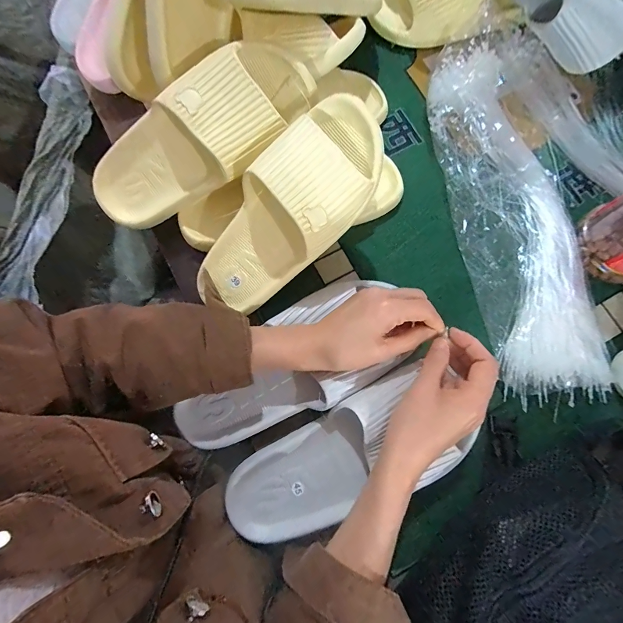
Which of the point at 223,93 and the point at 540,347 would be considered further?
the point at 540,347

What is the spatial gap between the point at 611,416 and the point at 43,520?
0.496m

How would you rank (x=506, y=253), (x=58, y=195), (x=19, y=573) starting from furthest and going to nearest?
(x=58, y=195), (x=506, y=253), (x=19, y=573)

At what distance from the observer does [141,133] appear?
35.8cm

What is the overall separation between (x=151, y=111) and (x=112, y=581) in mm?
381

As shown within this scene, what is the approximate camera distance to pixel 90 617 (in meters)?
0.177

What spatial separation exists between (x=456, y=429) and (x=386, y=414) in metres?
0.060

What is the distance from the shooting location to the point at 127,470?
9.32 inches

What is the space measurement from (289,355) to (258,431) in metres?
0.099

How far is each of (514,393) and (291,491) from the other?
0.830 ft

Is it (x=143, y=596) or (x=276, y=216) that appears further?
(x=276, y=216)

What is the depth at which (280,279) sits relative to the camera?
36.2 cm

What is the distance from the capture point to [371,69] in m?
0.484

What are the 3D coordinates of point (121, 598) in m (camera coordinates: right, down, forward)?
(-0.107, 0.161, 0.196)

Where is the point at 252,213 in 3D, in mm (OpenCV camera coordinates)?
(-60, -99, 354)

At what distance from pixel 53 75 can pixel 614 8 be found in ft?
2.369

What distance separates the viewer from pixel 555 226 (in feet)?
1.368

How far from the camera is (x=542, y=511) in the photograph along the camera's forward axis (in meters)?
0.334

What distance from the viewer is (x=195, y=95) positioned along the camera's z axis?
1.045 ft

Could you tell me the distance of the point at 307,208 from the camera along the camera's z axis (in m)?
0.305

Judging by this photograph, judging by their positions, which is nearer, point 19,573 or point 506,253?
point 19,573

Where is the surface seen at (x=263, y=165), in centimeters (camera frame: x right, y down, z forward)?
(-4.2, -12.7, 30.6)

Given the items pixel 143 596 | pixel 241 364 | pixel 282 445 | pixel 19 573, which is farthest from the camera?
pixel 282 445
